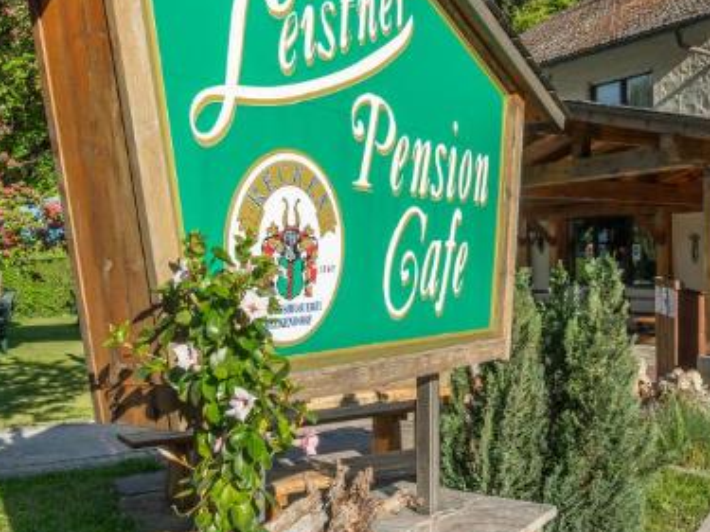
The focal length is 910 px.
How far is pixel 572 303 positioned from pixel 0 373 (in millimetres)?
10707

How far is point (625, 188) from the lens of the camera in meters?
13.8

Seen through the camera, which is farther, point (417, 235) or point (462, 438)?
point (462, 438)

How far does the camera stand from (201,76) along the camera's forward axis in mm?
2326

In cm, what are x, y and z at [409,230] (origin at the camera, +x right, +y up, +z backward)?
(19, 14, -313)

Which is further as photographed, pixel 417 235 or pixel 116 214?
pixel 417 235

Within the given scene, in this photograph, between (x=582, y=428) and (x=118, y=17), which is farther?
(x=582, y=428)

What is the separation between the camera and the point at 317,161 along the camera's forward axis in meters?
2.69

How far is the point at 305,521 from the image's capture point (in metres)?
2.60

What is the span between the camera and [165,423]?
2.39m

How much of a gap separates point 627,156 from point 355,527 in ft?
27.7

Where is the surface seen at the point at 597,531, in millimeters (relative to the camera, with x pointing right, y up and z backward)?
(1179, -1248, -4657)

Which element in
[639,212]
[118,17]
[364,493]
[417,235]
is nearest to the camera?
[118,17]

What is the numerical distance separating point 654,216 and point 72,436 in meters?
11.3

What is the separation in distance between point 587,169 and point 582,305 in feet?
19.1

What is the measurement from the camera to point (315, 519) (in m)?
2.62

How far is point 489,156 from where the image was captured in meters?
3.54

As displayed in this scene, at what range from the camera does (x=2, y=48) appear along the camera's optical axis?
6.37m

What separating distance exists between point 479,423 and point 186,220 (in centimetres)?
273

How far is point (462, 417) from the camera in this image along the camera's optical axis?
473 centimetres

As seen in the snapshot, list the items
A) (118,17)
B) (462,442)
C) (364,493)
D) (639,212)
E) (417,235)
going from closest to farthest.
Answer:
(118,17)
(364,493)
(417,235)
(462,442)
(639,212)

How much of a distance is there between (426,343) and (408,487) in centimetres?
55

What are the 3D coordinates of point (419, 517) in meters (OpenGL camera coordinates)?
(0.22, -0.82, -3.21)
